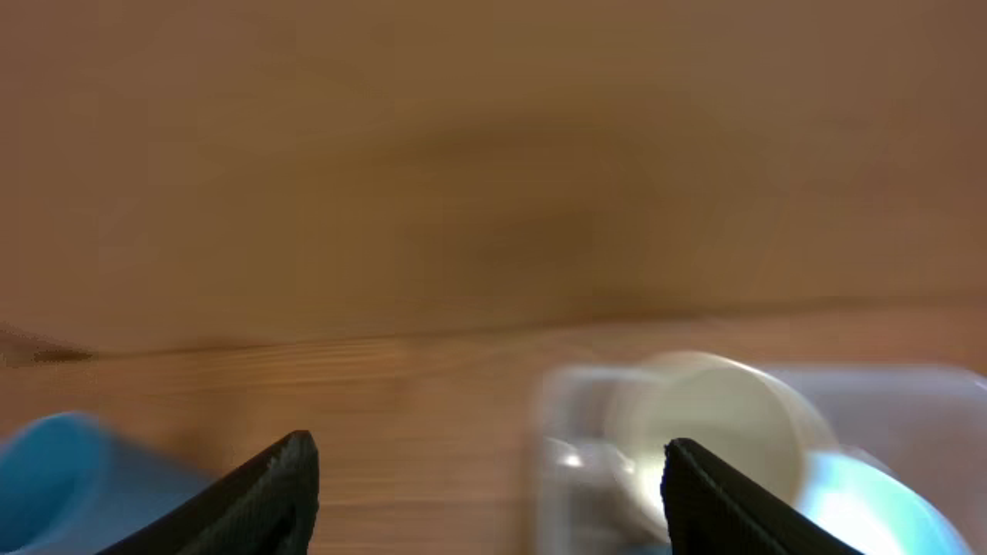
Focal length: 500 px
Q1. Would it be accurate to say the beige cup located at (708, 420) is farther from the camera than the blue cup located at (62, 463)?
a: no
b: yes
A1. a

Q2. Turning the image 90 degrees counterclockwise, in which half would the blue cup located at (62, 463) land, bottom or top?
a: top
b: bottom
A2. b

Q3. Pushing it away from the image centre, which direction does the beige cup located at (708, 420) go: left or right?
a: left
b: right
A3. b

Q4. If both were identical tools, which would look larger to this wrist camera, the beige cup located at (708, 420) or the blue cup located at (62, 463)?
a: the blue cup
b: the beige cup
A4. b

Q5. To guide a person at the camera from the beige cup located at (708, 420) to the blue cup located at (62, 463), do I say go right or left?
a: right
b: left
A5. b

